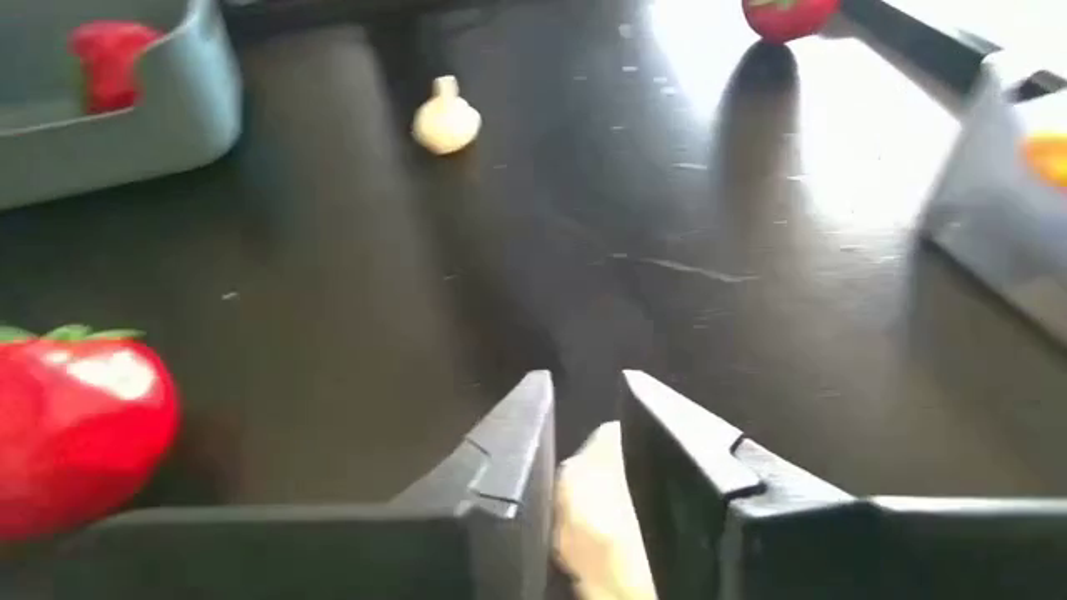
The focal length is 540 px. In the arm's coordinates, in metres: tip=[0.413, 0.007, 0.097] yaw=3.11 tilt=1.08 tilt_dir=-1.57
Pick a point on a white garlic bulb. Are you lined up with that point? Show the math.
White garlic bulb: pixel (592, 517)
Going straight down, the gripper lands at: (591, 501)
Offset right in the image ≈ 0.000 m
Offset up in the image ≈ -0.004 m
Image right, in the arm's axes = (cos(yaw), sin(yaw)) = (cos(3.11), sin(3.11)) = (-1.000, 0.032)
Image up, in the arm's axes = (-sin(yaw), cos(yaw)) = (-0.032, -1.000)
Move = offset right · image right + offset up · image up = 0.000 · (-1.000, 0.032) + (-0.004) · (-0.032, -1.000) = (0.000, 0.004) m
New position = tip + move = (0.413, 0.007) + (0.000, 0.004) = (0.413, 0.011) m
Distance to move = √(0.000² + 0.004²) = 0.004 m
Lined up (within 0.02 m)? 0.004 < 0.02, so yes
